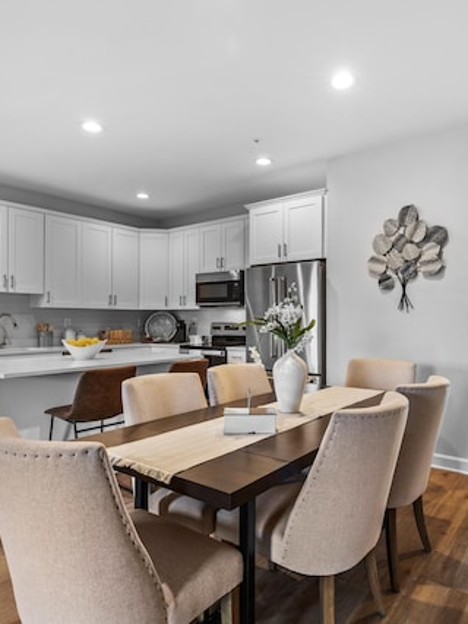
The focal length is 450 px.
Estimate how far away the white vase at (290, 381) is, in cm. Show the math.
Edges: (290, 349), (290, 413)
Real size ~ 29.5 cm
Size in the image = 413 - 349 = 64 px
Depth = focal length * real size / size in the image = 450 * 29.5 / 64 = 207.4 cm
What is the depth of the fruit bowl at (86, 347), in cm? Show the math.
Edges: (63, 346), (106, 342)
Real size ~ 31.2 cm
Size in the image = sqrt((106 - 63)**2 + (346 - 342)**2) = 43 px
Depth = focal length * real size / size in the image = 450 * 31.2 / 43 = 326.5 cm
